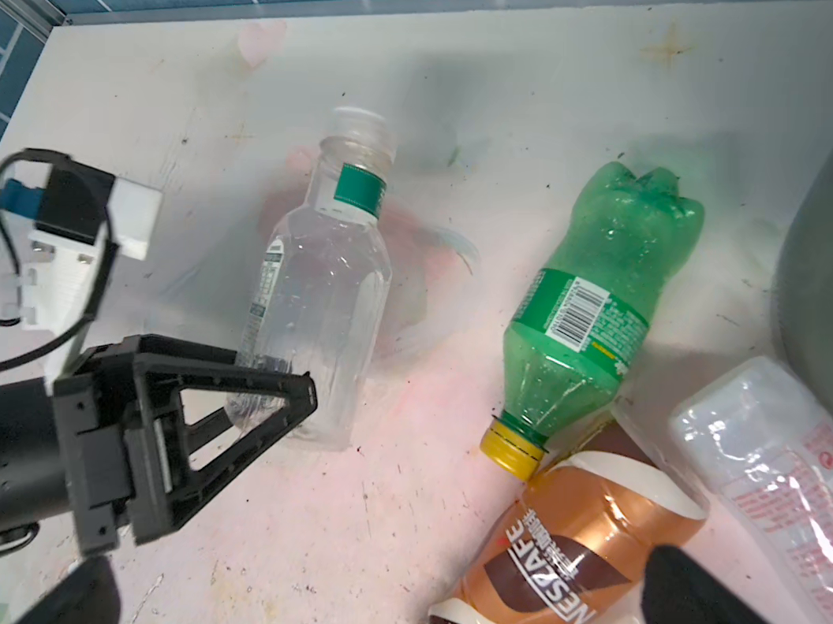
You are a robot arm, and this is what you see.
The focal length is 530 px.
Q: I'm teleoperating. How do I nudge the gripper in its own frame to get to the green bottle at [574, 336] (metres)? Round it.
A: 0.10 meters to the right, 0.05 meters down, 0.15 meters forward
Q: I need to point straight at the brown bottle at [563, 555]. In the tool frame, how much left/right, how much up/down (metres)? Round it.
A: 0.08 meters to the right, 0.12 meters down
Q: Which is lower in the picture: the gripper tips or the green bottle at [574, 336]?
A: the gripper tips
